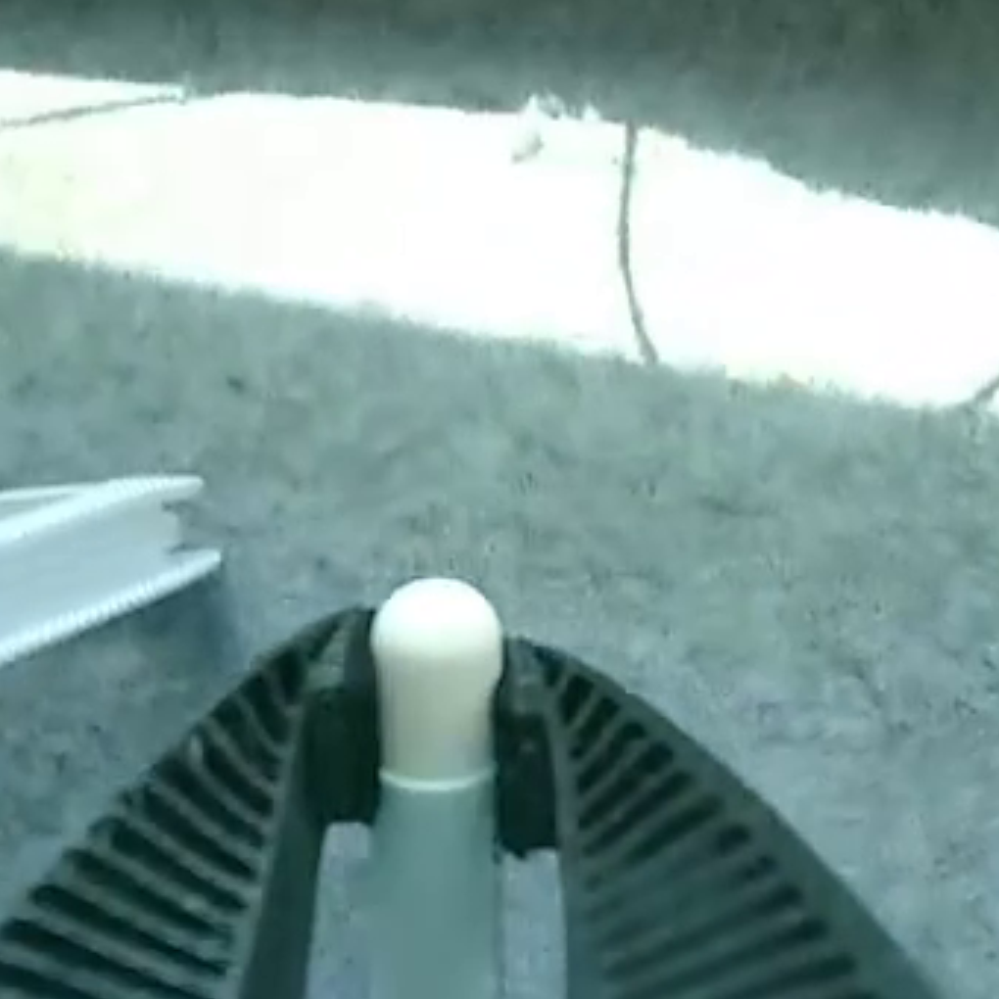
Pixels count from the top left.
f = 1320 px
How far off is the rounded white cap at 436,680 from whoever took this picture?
11.9 cm.
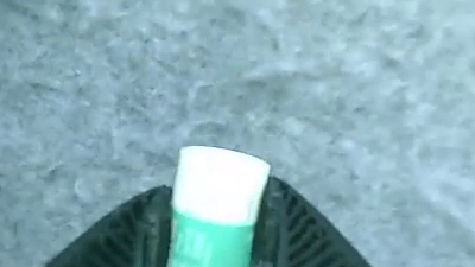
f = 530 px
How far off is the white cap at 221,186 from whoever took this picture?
11.5 cm.
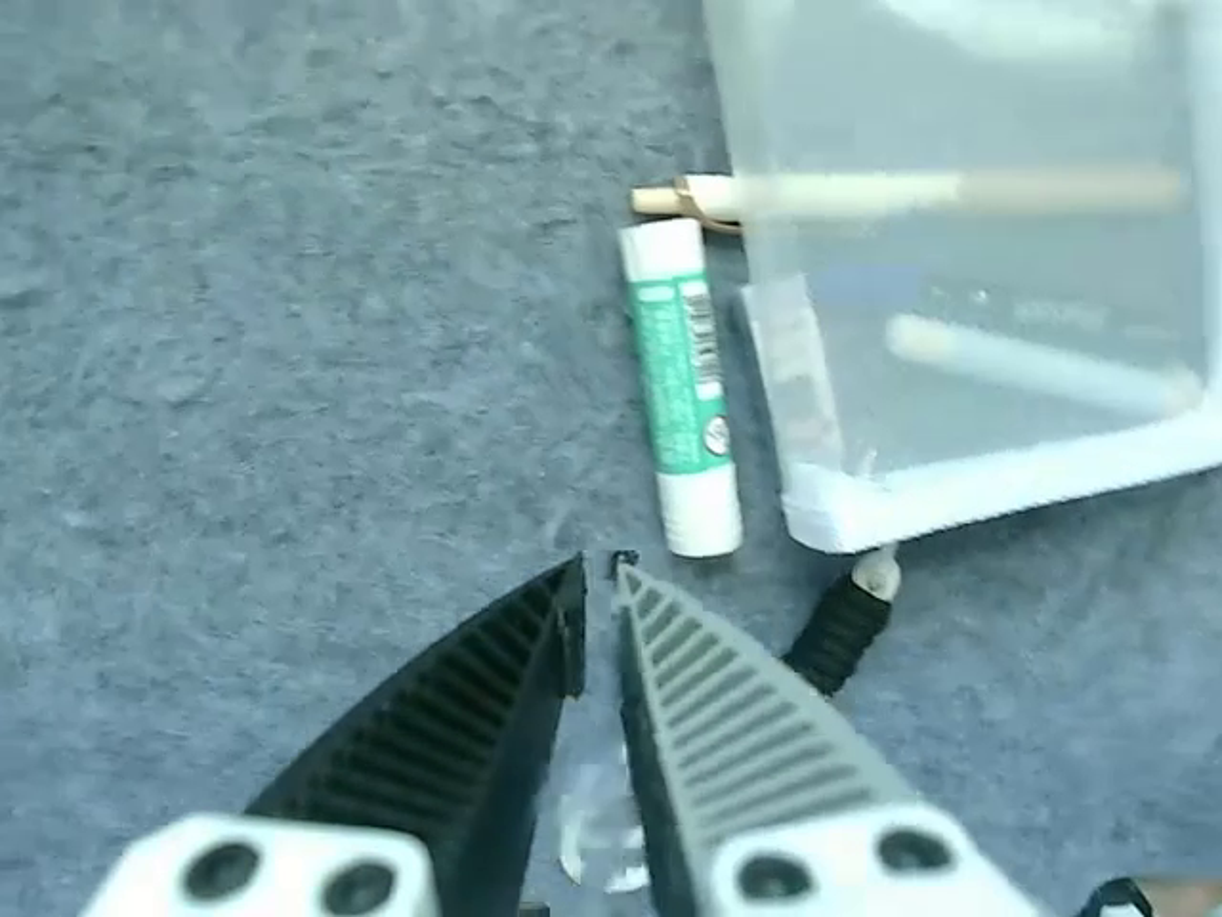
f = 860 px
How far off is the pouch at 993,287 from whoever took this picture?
22.4 cm.
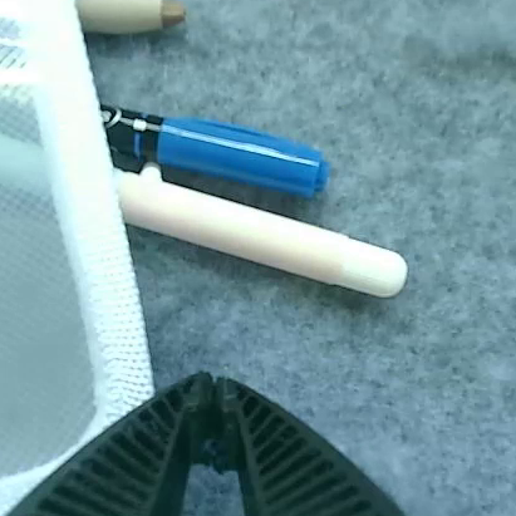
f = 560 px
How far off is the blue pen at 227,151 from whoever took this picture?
13.2 cm.
